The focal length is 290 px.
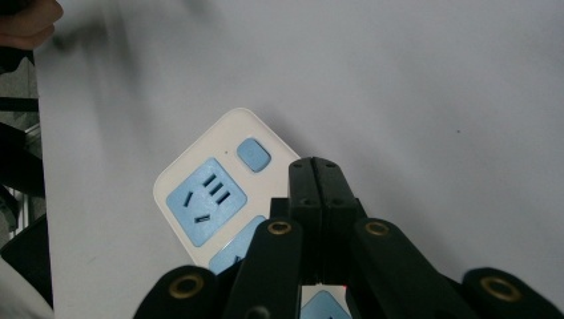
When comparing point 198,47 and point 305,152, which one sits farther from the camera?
point 198,47

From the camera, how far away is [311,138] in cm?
17.3

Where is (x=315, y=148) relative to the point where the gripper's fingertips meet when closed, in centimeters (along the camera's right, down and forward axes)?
(1.1, -1.3, 5.8)

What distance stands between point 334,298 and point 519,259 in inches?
3.35

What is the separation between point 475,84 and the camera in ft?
0.518

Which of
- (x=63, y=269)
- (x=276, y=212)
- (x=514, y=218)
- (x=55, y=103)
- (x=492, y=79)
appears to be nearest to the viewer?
(x=276, y=212)

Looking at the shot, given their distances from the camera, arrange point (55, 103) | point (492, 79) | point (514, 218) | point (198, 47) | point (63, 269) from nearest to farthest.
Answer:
point (514, 218), point (492, 79), point (63, 269), point (198, 47), point (55, 103)

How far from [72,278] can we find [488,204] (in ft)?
0.798

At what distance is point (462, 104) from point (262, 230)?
0.470 ft

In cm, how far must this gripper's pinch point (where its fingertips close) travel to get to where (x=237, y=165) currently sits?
4.6

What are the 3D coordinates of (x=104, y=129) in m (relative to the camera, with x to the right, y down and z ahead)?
(-0.138, -0.023, 0.224)

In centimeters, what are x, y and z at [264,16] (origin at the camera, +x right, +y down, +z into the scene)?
(-1.3, -10.9, 22.0)

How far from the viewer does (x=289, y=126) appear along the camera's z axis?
0.180m

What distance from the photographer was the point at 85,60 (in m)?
0.261

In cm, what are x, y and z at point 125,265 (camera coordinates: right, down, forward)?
(-9.6, 6.5, 17.7)

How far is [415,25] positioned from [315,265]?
0.566 feet

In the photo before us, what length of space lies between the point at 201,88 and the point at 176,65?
36 millimetres

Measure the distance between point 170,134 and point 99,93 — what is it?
91 mm

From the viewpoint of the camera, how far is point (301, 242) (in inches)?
2.47

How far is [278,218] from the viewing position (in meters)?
0.072

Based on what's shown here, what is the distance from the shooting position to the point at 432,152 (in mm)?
151

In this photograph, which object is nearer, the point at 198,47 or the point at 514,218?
the point at 514,218

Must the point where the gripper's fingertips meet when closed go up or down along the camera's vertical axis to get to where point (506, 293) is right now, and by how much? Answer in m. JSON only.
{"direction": "down", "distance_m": 0.017}

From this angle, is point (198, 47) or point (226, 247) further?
point (198, 47)

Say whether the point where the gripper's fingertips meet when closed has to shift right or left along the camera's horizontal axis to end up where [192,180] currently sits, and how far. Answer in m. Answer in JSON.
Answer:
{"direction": "left", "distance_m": 0.055}

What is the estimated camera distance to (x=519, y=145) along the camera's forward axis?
5.56 inches

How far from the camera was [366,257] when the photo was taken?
0.198ft
